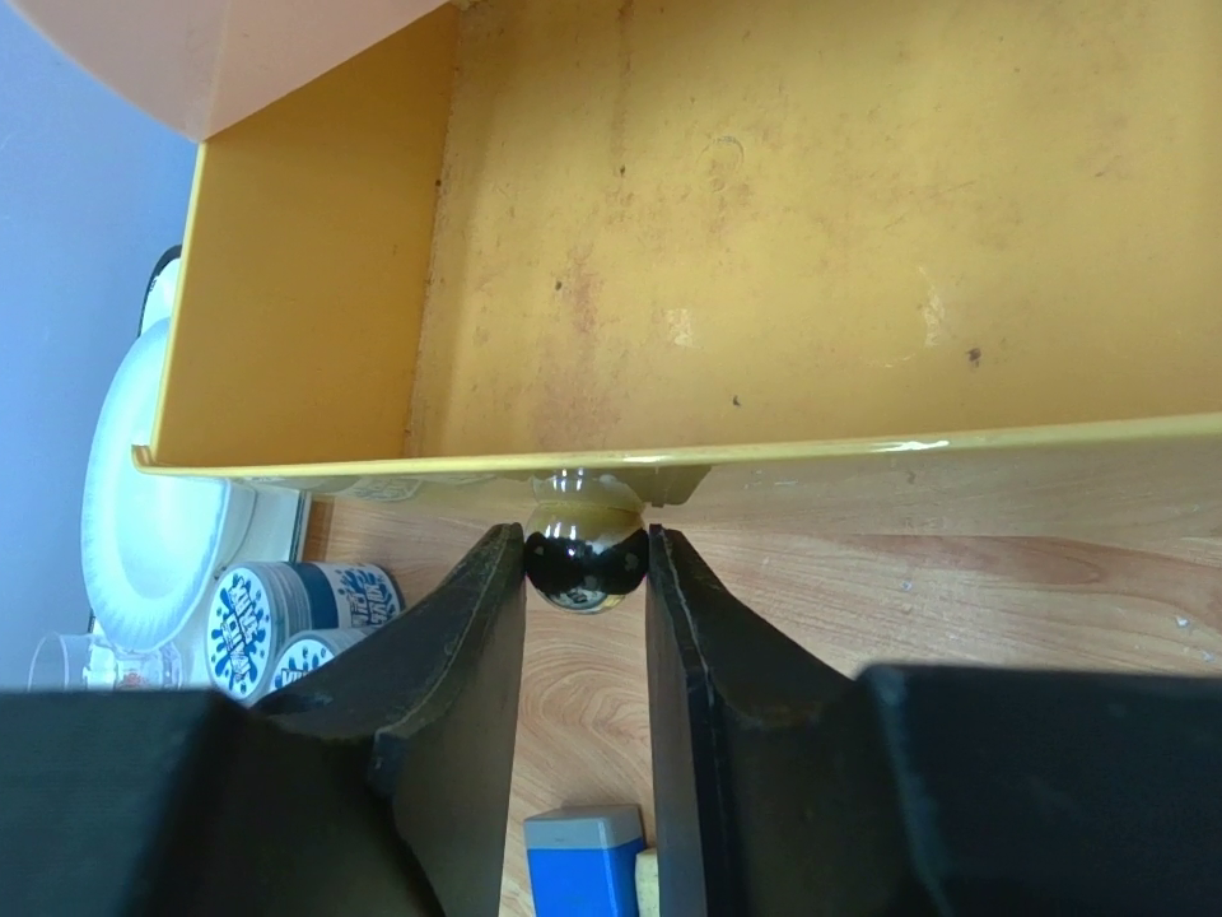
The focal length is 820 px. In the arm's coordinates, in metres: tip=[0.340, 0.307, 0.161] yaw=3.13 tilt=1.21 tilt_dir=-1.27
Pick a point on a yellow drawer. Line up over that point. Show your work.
Yellow drawer: at (889, 265)
Spot straight below the gripper: (879, 583)
Gap right in the image ≈ 0.046 m
Gap up in the image ≈ 0.056 m
Image right, in the arm's axes = (cos(yaw), sin(yaw)) = (cos(3.13), sin(3.13)) = (-1.000, 0.012)
Image up, in the arm's axes = (-sin(yaw), cos(yaw)) = (-0.012, -1.000)
Move = gap right × image right + gap up × image up = 0.046 × (-1.000, 0.012) + 0.056 × (-0.012, -1.000) = (-0.047, -0.055) m
Target = tip + move = (0.340, 0.307) + (-0.047, -0.055) = (0.293, 0.252) m
Distance to move = √((-0.047)² + (-0.055)²) = 0.072 m
Already lined up (within 0.02 m)? 0.072 ≥ 0.02, so no
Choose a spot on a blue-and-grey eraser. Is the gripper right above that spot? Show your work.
Blue-and-grey eraser: at (583, 842)
Spot straight below the gripper: (879, 583)
Gap right in the image ≈ -0.106 m
Gap up in the image ≈ -0.087 m
Image right, in the arm's axes = (cos(yaw), sin(yaw)) = (cos(3.13), sin(3.13)) = (-1.000, 0.012)
Image up, in the arm's axes = (-sin(yaw), cos(yaw)) = (-0.012, -1.000)
Move = gap right × image right + gap up × image up = -0.106 × (-1.000, 0.012) + (-0.087) × (-0.012, -1.000) = (0.107, 0.086) m
Target = tip + move = (0.340, 0.307) + (0.107, 0.086) = (0.447, 0.393) m
Distance to move = √(0.107² + 0.086²) = 0.137 m
Lined up (within 0.02 m)? 0.137 ≥ 0.02, so no
